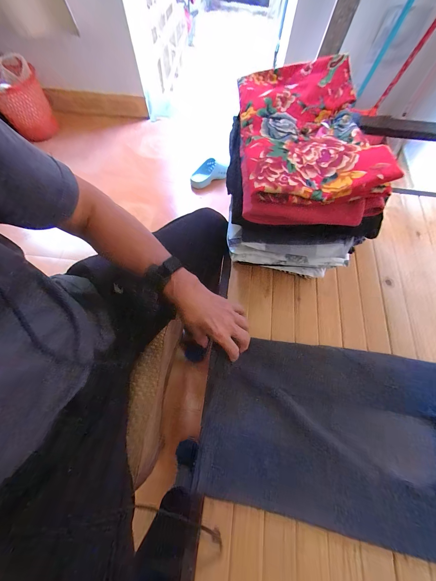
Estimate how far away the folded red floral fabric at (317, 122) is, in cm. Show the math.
Edge pixels: (248, 181), (390, 150)
Actual size ≈ 24.2 cm
Size in the image = √((390 - 248)² + (181 - 150)²) = 145 px
Focal length ≈ 220 px
Depth = focal length · actual size / size in the image = 220 · 24.2 / 145 = 36.7 cm
